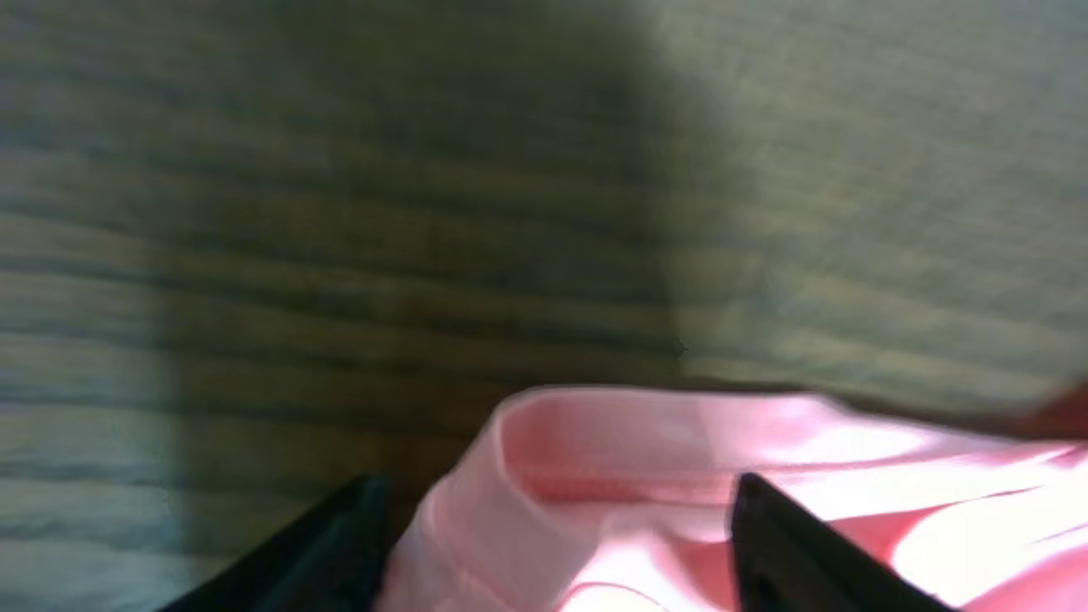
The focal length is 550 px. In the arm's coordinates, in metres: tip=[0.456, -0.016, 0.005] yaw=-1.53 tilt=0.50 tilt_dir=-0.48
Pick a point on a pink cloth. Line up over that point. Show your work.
Pink cloth: at (602, 470)
Spot straight below the gripper: (540, 497)
Error right in the picture ≈ 0.012 m
Error up in the picture ≈ 0.004 m
Picture right, in the arm's axes = (cos(yaw), sin(yaw)) = (cos(-1.53), sin(-1.53)) = (0.041, -0.999)
Picture up, in the arm's axes = (-sin(yaw), cos(yaw)) = (0.999, 0.041)
Move = error right × picture right + error up × picture up = 0.012 × (0.041, -0.999) + 0.004 × (0.999, 0.041) = (0.004, -0.012) m
New position = tip + move = (0.456, -0.016) + (0.004, -0.012) = (0.460, -0.028) m
Distance to move = √(0.004² + (-0.012)²) = 0.013 m
Lined up to begin with (within 0.02 m)? 0.013 < 0.02, so yes
